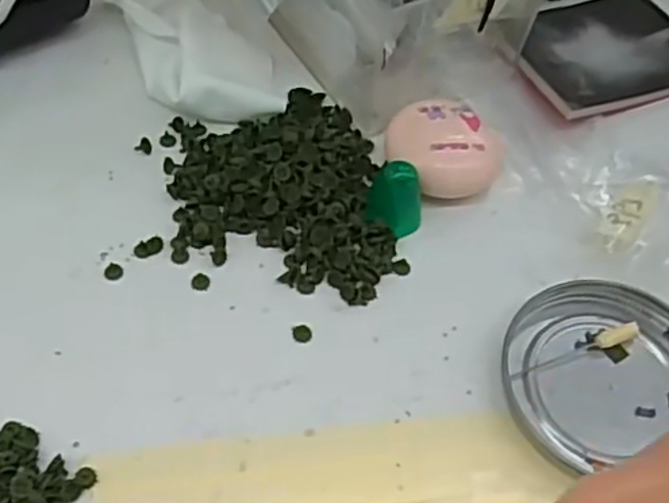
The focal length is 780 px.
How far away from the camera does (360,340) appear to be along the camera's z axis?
0.295 meters

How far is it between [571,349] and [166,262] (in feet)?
0.524

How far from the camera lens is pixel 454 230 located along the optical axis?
32.8cm

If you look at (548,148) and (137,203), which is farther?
(548,148)

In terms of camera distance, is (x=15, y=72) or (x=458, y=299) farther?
(x=15, y=72)

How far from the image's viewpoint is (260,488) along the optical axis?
259mm

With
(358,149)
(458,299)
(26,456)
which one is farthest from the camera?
(358,149)

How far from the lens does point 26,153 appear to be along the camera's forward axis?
0.333 meters

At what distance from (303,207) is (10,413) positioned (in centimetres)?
13.4

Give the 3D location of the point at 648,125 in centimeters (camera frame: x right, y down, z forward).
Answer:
(14.4, -5.8, 36.8)

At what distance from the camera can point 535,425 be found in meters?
0.278

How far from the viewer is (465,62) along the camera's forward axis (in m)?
0.371

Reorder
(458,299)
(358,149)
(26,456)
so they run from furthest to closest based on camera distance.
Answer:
(358,149)
(458,299)
(26,456)

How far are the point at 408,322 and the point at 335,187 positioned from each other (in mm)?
65

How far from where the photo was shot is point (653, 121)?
37.1 centimetres

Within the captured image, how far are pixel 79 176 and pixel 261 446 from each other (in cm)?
14.3

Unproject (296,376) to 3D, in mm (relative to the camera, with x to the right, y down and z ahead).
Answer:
(-14, 46, 285)

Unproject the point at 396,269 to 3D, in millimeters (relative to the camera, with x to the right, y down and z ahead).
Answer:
(25, 7, 314)

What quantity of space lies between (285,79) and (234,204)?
84 millimetres

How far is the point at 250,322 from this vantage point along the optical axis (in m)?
0.295

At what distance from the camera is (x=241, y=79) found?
1.156 feet

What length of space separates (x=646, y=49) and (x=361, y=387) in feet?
0.775
